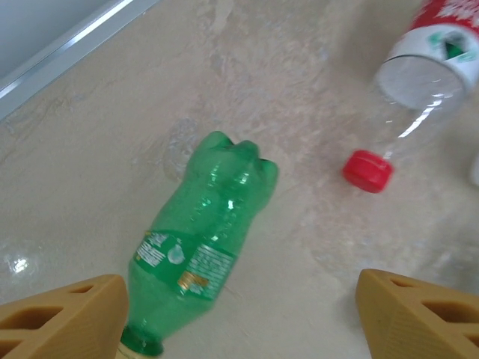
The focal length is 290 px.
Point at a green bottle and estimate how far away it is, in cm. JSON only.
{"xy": [206, 239], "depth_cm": 17.0}
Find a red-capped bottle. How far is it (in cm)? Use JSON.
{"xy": [419, 90], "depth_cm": 20.5}
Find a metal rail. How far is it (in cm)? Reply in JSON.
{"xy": [75, 45], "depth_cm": 28.0}
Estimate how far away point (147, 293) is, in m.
0.17
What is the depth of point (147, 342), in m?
0.17
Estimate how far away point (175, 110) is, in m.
0.26
